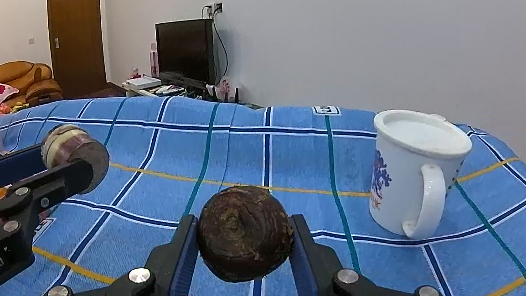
**Question:** how wide the dark brown fruit is?
**Answer:** Approximately 0.038 metres.

**Question:** I need the actual distance from the dark brown fruit located at 243,227 to the white mug located at 420,151, not the on-screen one.
**Answer:** Approximately 0.161 metres.

**Question:** Give the depth of the dark brown fruit relative to the camera.
**Answer:** Approximately 0.105 metres.

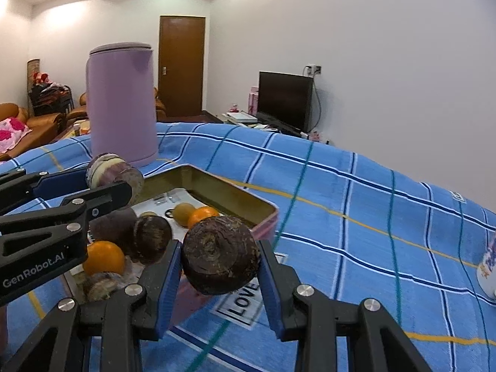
**Question:** I need the actual distance from the tall pink kettle located at 121,108 to the dark brown fruit located at 219,252, not the on-screen one.
**Answer:** Approximately 0.336 metres.

**Question:** Give the depth of the dark brown fruit located at 219,252 relative to the camera.
**Answer:** Approximately 0.104 metres.

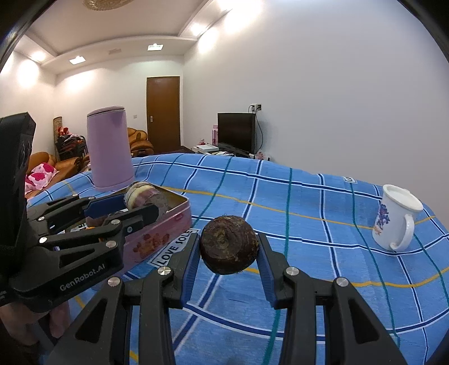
**Question:** Give the depth of the dark brown round fruit located at 228,241 relative to the camera.
**Answer:** Approximately 0.104 metres.

